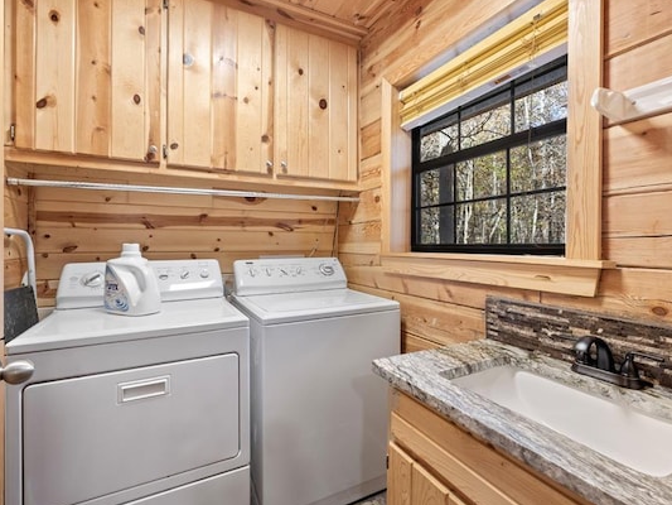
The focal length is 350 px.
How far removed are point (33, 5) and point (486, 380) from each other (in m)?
2.26

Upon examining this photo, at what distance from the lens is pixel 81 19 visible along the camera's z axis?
153cm

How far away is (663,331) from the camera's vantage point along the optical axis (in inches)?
35.1

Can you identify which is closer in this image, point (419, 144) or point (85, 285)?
point (85, 285)

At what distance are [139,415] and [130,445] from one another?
0.34ft

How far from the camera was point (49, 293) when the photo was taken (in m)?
1.77

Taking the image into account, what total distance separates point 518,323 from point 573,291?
0.76 feet

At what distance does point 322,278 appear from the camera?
217cm

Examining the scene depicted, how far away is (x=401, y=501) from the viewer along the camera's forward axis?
1030 millimetres

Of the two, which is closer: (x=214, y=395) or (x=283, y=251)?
(x=214, y=395)

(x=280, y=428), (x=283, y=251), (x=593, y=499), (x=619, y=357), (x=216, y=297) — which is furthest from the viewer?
(x=283, y=251)

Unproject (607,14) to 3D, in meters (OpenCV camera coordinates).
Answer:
(0.80, -0.71, 1.03)

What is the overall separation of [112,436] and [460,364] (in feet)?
3.94

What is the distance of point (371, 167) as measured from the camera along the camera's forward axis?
6.97 ft

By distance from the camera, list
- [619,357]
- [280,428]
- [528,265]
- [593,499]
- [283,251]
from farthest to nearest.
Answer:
[283,251] > [280,428] > [528,265] > [619,357] > [593,499]

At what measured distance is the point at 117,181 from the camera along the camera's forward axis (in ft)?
6.22

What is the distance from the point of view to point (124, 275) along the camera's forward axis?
1466 mm

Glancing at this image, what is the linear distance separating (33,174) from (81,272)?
1.79 ft

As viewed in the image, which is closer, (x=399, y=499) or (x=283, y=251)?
(x=399, y=499)

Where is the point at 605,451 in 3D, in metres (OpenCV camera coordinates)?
(0.68, 0.50, 0.88)

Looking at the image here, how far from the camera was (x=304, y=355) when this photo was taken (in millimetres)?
1498

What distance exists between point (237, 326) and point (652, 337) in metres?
1.33

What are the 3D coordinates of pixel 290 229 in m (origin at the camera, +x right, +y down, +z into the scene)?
(-0.31, -0.16, 2.36)
